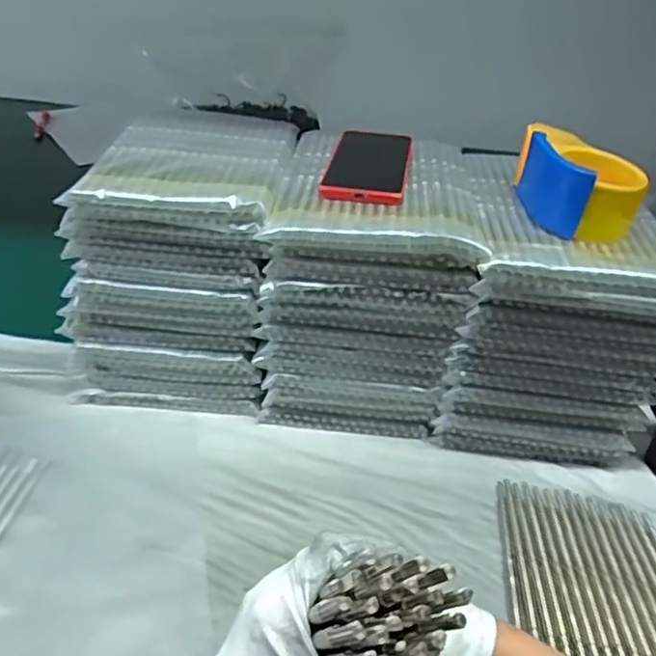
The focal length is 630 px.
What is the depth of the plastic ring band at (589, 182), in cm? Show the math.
Endpoints: (518, 161), (635, 217)
True size ≈ 11.9 cm
Apparent size = √((635 − 518)² + (217 − 161)²) = 130 px
Depth = focal length × true size ÷ apparent size = 630 × 11.9 ÷ 130 = 57.7 cm
